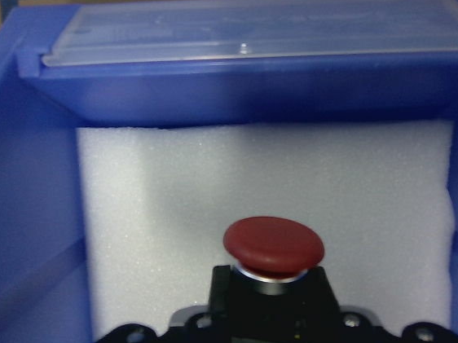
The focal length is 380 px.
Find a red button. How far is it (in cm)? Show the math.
Position in the image: (273, 247)
Edge pixels: (226, 247), (323, 247)
Apparent size = 323 - 226 = 97 px
True size ~ 3.7 cm
Distance = focal length * true size / apparent size = 380 * 3.7 / 97 = 14.5 cm
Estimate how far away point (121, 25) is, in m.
0.152
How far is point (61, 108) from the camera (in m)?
0.166
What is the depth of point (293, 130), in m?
0.181
